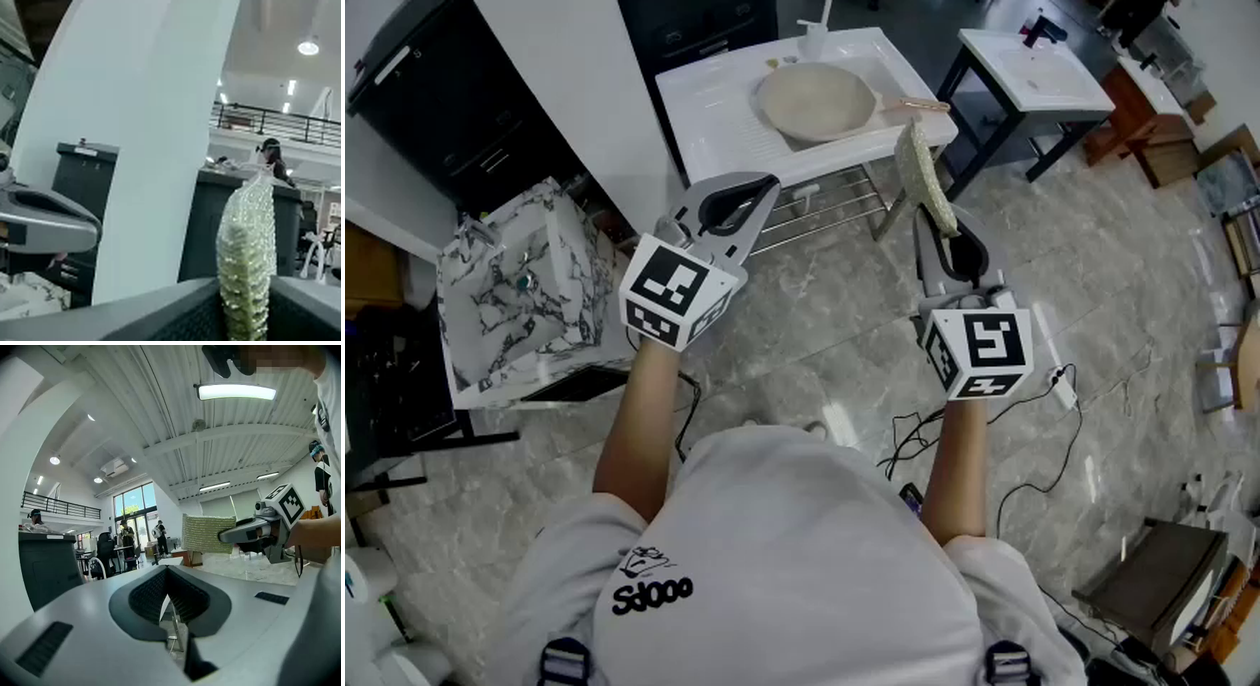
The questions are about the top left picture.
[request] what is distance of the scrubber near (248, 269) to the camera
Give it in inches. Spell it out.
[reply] Three inches
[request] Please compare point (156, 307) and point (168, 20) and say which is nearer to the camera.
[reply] Point (156, 307)
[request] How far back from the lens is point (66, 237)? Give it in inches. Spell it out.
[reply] Eight inches
